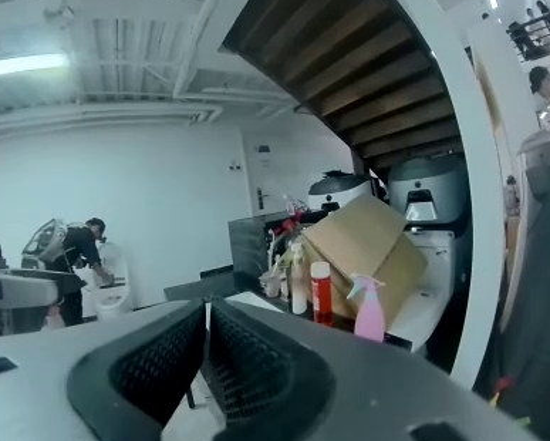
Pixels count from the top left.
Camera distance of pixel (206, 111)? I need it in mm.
2476 mm from the camera.
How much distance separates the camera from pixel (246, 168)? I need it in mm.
That's 3261 mm.
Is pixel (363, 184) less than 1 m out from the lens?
Nope
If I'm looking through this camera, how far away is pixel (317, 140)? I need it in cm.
425.7 cm.
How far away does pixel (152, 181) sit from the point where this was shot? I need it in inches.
Maybe 93.4 in.
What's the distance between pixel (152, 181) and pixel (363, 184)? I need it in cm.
Roughly 236.5 cm in a straight line.
